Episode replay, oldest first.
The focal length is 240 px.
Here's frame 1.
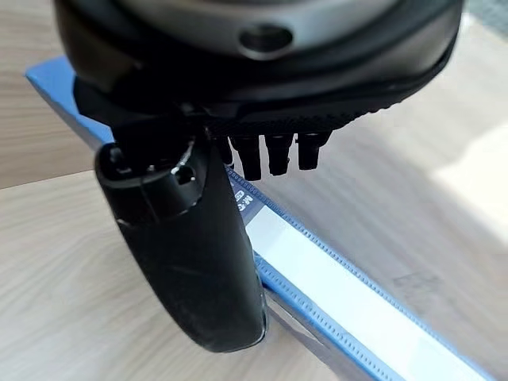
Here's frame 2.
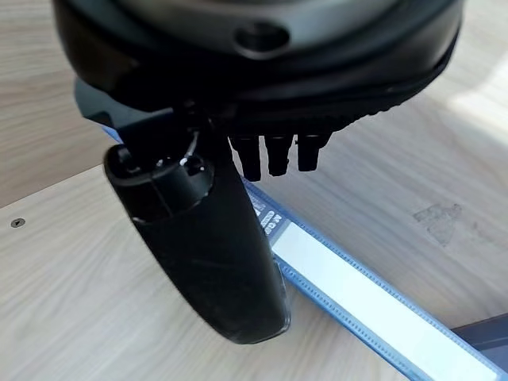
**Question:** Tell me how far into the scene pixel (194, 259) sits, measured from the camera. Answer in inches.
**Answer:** 2.6 inches.

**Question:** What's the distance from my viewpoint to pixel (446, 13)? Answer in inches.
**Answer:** 1.6 inches.

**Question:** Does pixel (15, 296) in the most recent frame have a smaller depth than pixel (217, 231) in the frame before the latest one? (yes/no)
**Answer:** No.

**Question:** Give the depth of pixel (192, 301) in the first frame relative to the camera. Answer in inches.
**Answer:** 2.9 inches.

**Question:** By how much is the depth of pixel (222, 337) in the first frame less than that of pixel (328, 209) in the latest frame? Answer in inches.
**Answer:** 7.6 inches.

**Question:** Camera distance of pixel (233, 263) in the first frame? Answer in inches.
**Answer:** 2.7 inches.

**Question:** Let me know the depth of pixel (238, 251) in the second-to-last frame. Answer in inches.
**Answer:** 2.8 inches.

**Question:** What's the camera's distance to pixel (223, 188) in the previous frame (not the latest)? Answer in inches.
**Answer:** 2.5 inches.

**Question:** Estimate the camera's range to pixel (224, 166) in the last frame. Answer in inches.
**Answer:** 2.4 inches.

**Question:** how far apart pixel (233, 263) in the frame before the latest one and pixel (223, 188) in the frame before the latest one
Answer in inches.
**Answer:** 0.9 inches.

